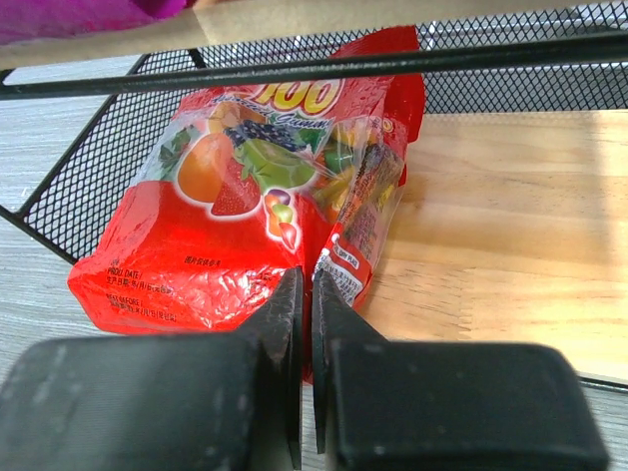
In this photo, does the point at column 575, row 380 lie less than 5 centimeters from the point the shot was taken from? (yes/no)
yes
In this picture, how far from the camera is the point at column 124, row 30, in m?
roughly 0.070 meters
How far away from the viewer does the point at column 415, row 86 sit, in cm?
roughly 20.0 centimeters
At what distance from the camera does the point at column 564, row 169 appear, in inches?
roughly 8.1 inches
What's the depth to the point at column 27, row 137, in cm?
roughly 40.8 centimeters
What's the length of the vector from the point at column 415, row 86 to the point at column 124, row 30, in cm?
roughly 16.2 centimeters
